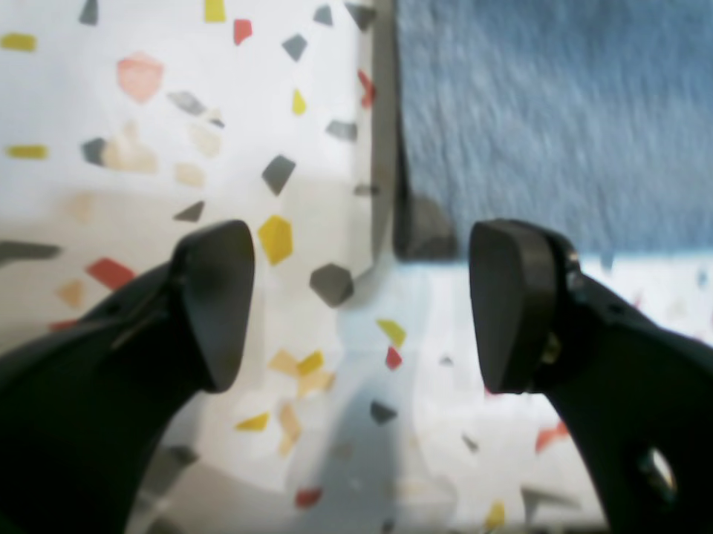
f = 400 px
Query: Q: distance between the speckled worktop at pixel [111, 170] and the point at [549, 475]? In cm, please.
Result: It's about 17.9 centimeters.
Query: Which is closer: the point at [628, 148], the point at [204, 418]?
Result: It looks like the point at [204, 418] is nearer.
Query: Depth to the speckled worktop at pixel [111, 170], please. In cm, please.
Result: I'd say 11.9 centimeters.
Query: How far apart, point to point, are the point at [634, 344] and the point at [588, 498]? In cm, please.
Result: Close to 11.7 centimeters.
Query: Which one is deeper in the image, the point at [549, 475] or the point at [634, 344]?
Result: I'd go with the point at [549, 475].
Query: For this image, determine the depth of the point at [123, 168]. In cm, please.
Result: Approximately 12.0 centimeters.
